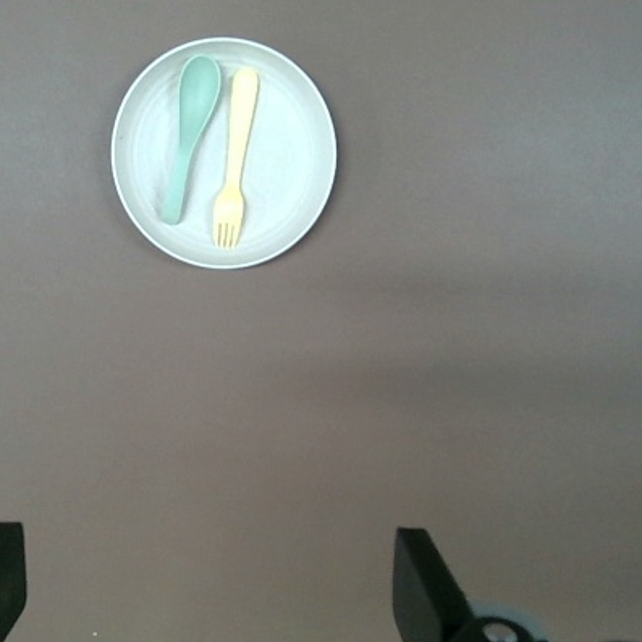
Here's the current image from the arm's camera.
Prompt: how far in front of the tool tip is the fork, along the approach
Give it in mm. Tell me briefly.
Response: Something like 425 millimetres.

